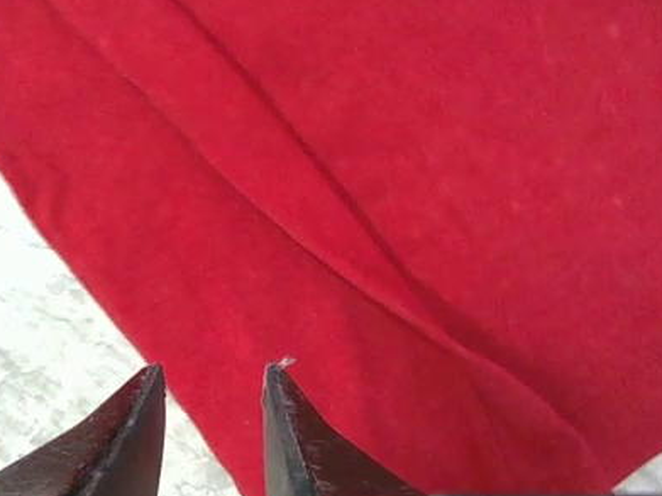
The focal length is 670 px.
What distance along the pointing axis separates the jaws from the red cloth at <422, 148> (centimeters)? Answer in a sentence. It's 9.3 cm.
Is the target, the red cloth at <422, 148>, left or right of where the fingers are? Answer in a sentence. For the red cloth at <422, 148>, it's right.
